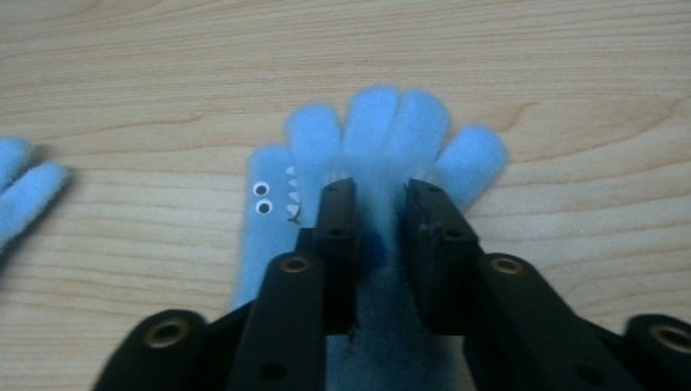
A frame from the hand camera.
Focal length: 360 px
- how far away is the spot at column 167, row 127 from the camera in this shot
Round it. Reply in plain English.
- Roughly 15 cm.
- How far off is the spot at column 483, row 79 from whoever took this picture? Round it. Reply in plain English.
- Estimated at 14 cm.
- How far from the camera would you say the spot at column 196, row 28 is? Round it. Reply in plain English.
- Approximately 19 cm.
- How far is the spot at column 313, row 197 from me, looking through this camera? Round it. Reply in plain English.
- 11 cm or so.
